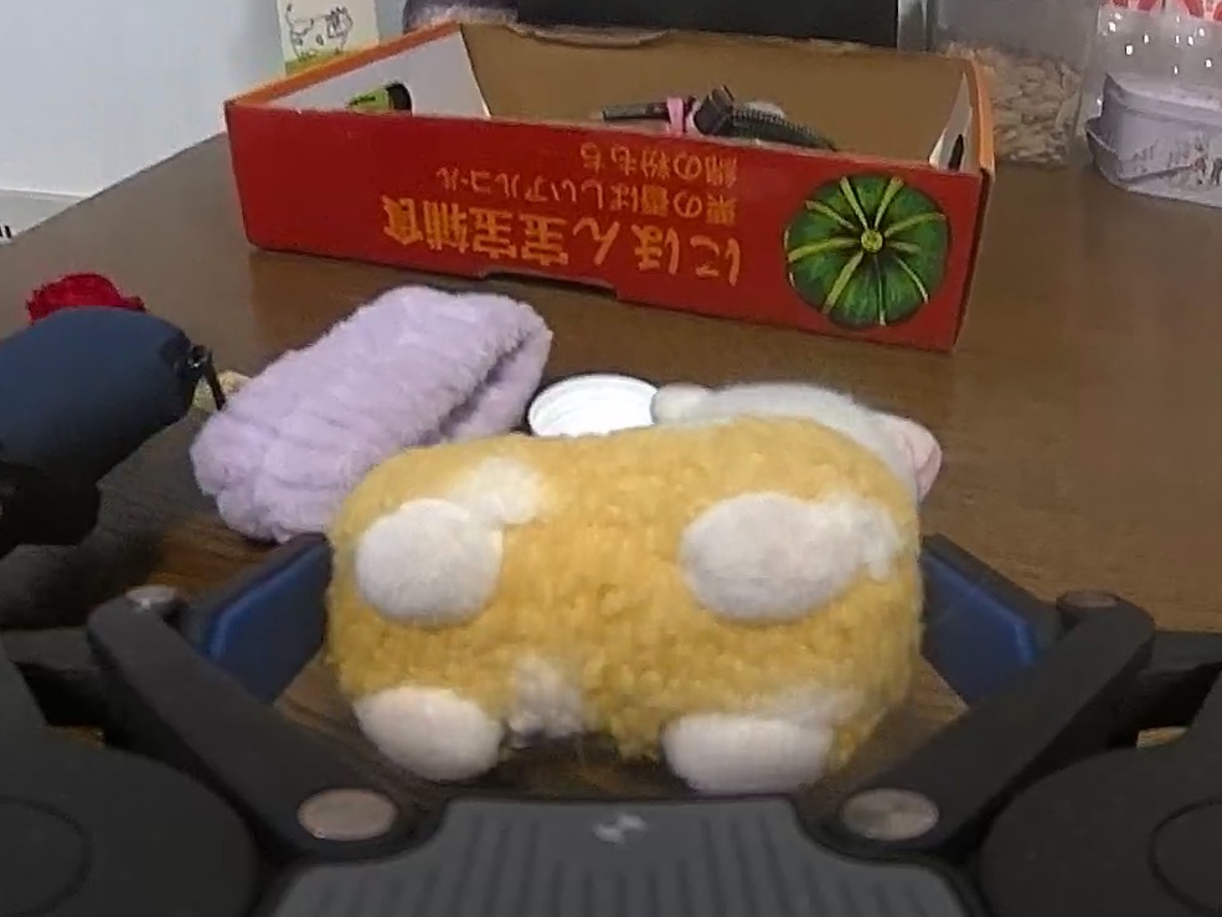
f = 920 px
the box near (464, 152) is the destination; in depth from the camera, the plush toy goes farther
If the box near (464, 152) were picked up and set down at the plush toy, it would have traveled across the image to the right.
Vertical direction of the plush toy from the box near (464, 152) in the frame: down
